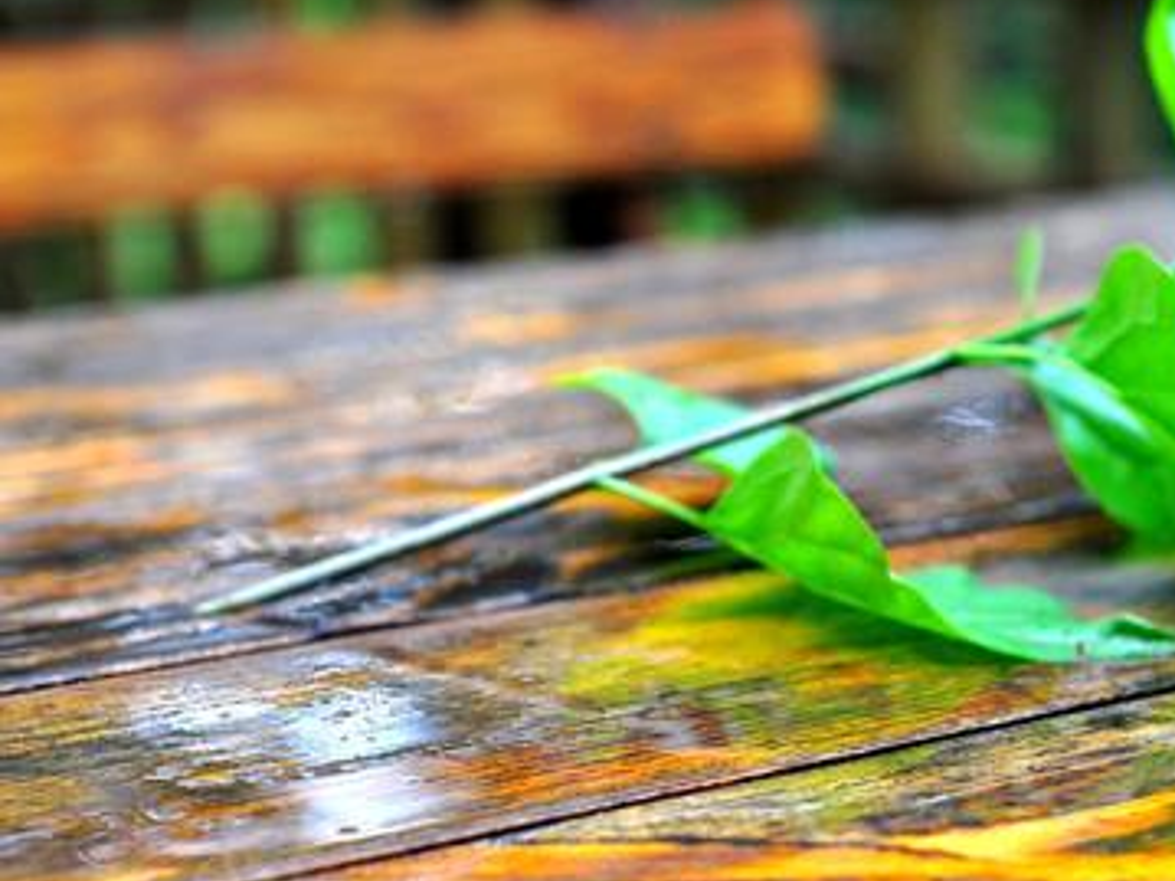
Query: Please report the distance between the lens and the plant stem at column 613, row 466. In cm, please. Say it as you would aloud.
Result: Forty-six centimetres
